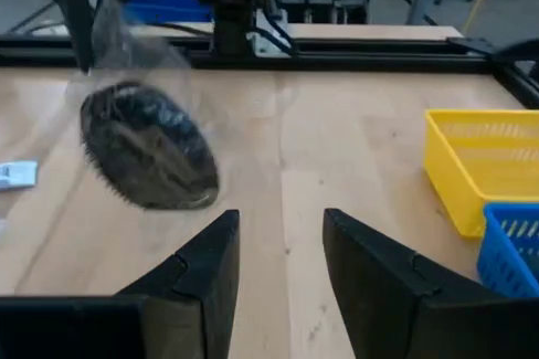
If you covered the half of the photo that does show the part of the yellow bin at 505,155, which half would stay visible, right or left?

left

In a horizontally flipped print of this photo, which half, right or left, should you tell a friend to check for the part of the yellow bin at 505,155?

left

